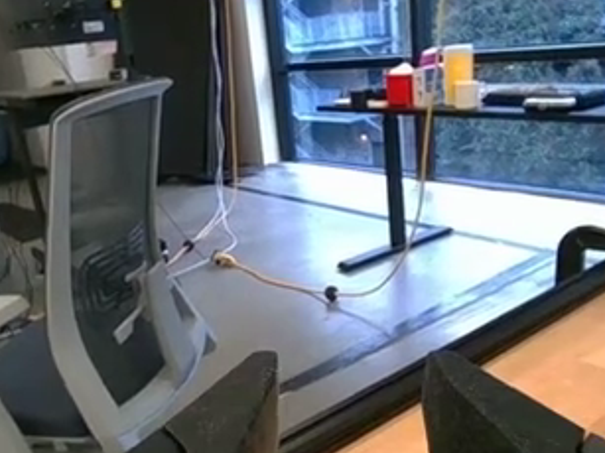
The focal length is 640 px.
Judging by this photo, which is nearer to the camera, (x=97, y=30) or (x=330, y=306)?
(x=330, y=306)

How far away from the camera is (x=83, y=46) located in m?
3.217

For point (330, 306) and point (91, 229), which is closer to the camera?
point (91, 229)

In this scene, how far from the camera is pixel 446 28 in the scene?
12.417 feet

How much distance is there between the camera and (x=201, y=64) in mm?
4548

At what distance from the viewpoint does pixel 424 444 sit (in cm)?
40.0

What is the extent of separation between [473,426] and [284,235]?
3541 mm

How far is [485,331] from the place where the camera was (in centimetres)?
51.4

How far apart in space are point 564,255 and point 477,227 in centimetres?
277.3

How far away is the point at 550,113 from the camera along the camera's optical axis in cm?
203.6

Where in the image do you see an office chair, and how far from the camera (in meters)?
(85, 286), 1.159 meters

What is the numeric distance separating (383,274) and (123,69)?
5.407 feet

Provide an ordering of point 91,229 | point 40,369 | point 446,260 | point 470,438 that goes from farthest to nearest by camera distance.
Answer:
point 446,260 > point 40,369 > point 91,229 > point 470,438

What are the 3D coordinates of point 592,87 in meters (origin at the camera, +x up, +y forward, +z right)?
(0.466, 2.192, 0.979)

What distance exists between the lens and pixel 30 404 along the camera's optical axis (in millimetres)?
1201

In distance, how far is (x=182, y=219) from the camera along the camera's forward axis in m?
4.105

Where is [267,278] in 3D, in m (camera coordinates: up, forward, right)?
(-0.249, 2.986, -0.166)

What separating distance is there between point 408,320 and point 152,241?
130.1cm
